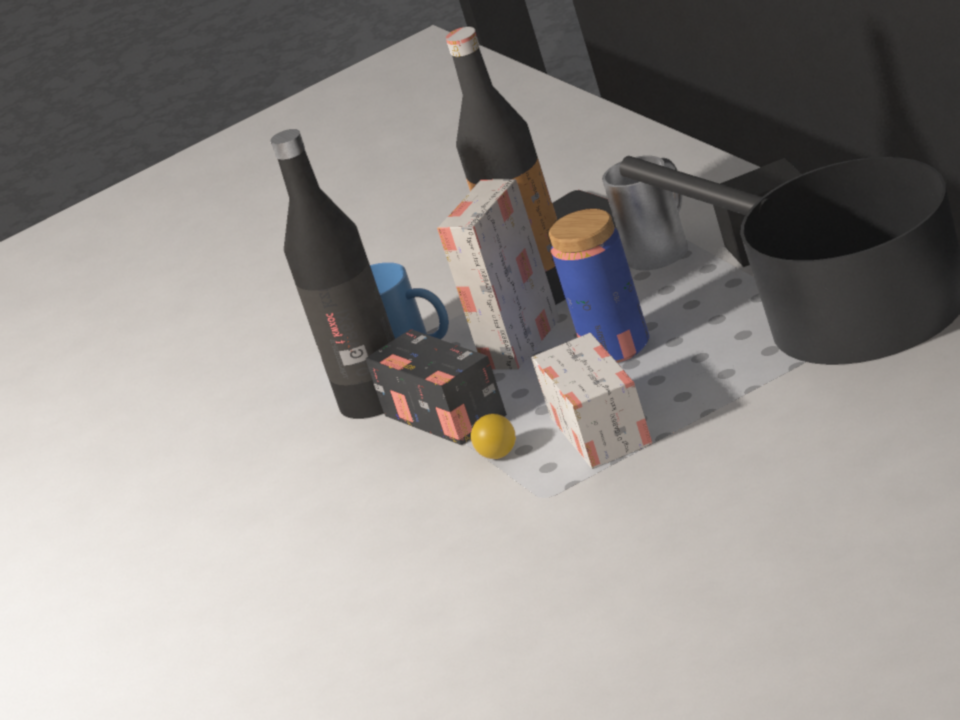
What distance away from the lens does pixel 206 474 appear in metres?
3.506

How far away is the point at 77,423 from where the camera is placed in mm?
3684

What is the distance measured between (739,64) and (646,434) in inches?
37.29

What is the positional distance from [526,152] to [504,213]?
0.289ft

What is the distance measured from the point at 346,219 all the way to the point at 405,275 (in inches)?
5.23

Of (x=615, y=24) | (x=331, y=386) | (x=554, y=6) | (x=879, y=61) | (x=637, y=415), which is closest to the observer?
(x=637, y=415)

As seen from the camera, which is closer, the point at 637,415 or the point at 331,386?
the point at 637,415

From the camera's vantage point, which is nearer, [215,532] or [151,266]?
[215,532]

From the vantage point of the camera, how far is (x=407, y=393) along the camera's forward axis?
3.439 metres

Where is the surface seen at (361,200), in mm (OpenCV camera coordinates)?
(-133, -179, 3966)

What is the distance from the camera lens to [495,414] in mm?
3358

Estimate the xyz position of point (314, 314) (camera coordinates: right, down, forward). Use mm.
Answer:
(-163, -45, 3466)

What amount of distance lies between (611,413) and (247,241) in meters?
0.799

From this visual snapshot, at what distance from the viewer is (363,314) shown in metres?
3.463

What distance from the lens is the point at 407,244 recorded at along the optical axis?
383.3cm

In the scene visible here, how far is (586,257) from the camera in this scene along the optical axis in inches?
133.97

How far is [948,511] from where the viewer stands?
3062 millimetres

